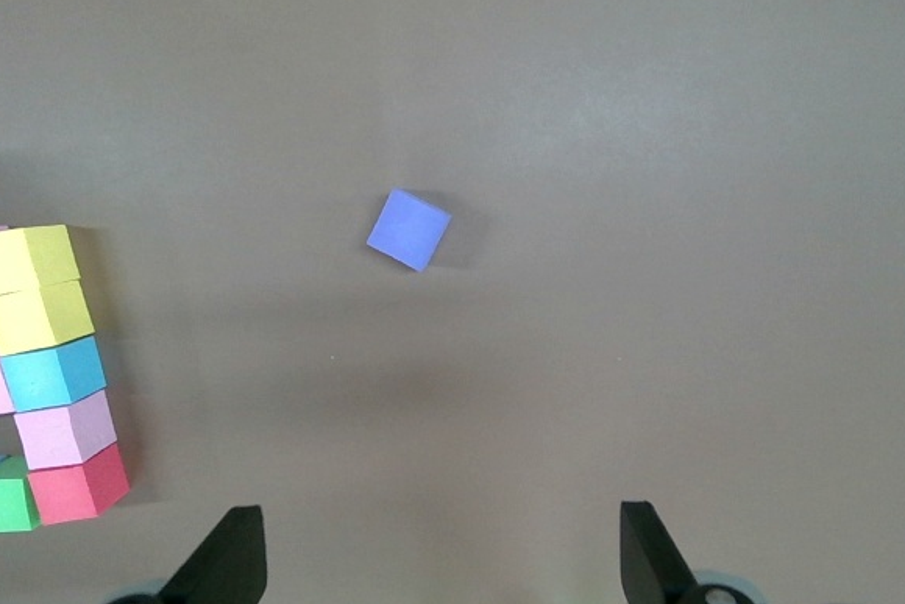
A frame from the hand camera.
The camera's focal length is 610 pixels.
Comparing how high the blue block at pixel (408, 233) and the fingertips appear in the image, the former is higher.
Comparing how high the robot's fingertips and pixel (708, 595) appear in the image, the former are higher.
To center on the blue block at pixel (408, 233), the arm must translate left.
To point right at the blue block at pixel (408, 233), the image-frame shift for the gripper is up.
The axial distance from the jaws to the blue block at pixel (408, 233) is 422 millimeters.
